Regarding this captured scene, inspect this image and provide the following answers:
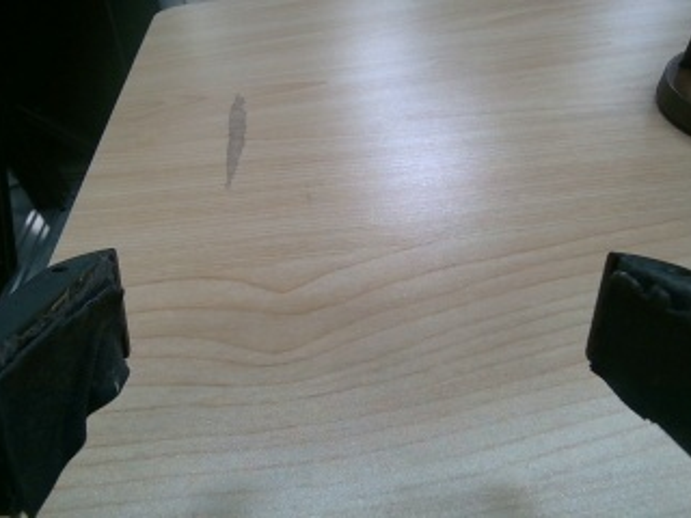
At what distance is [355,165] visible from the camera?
0.216 meters

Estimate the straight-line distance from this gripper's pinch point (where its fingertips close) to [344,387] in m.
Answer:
0.043

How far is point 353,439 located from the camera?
0.125 metres

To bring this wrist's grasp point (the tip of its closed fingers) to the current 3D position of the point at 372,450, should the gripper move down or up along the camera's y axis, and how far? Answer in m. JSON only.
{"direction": "down", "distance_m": 0.048}

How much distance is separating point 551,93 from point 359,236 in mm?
149

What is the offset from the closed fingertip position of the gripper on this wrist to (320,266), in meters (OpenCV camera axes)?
(-0.010, 0.001, 0.059)

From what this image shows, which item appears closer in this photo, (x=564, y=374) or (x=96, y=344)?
(x=96, y=344)

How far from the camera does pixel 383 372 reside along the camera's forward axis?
0.139 m

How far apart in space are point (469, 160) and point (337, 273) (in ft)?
0.293

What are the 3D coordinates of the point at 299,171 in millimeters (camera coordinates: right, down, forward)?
(-22, -40, 214)

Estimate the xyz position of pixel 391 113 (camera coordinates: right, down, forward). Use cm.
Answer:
(2.4, -7.7, 24.9)

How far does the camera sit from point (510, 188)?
0.199m

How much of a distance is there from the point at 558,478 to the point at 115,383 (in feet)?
0.341

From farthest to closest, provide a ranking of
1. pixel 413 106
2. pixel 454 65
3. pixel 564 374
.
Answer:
pixel 454 65 > pixel 413 106 > pixel 564 374

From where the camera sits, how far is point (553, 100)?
0.251m

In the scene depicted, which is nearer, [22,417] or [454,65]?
[22,417]

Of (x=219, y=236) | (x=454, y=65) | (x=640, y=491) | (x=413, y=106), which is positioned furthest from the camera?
(x=454, y=65)

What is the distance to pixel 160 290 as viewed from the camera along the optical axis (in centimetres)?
16.5

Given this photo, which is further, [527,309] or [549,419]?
[527,309]

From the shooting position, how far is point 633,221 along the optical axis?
7.17 inches

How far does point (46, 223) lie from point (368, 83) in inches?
46.43

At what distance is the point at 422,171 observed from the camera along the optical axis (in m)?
0.210

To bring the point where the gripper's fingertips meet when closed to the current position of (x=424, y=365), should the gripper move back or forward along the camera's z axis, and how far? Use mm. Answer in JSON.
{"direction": "forward", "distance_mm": 28}

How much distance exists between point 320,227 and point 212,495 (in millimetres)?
104

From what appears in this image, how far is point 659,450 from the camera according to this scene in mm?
122

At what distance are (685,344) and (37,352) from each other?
0.095 m

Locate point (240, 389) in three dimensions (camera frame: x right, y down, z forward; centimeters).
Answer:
(-3.1, 3.8, 13.6)
